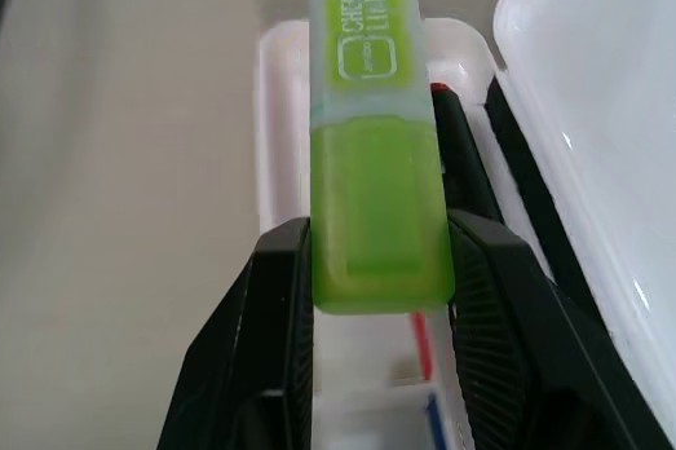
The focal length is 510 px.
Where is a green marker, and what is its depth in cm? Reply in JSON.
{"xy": [381, 255], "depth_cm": 9.0}
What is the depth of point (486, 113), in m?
0.193
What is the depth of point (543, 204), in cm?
16.1
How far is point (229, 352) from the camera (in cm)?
6.3
